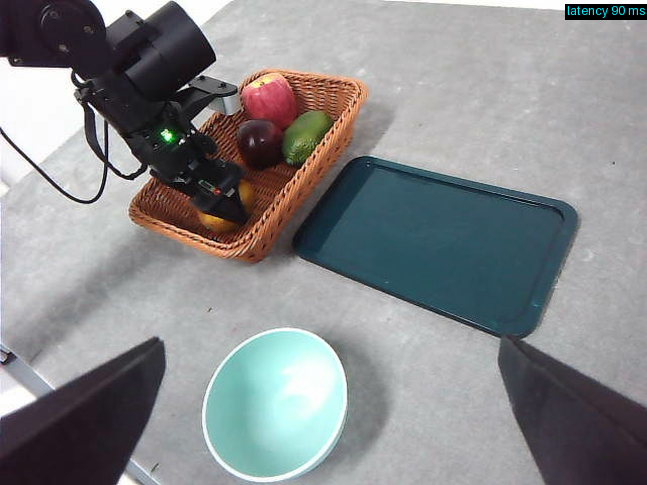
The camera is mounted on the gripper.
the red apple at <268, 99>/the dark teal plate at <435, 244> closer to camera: the dark teal plate
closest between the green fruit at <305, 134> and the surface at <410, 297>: the surface at <410, 297>
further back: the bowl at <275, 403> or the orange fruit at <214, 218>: the orange fruit
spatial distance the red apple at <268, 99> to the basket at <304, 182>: 14.7 cm
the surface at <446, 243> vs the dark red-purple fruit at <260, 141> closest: the surface at <446, 243>
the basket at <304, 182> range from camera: 50.7 cm
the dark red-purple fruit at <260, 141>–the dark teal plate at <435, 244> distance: 24.4 cm
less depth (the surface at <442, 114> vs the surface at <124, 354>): the surface at <124, 354>
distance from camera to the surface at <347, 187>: 55.0 cm
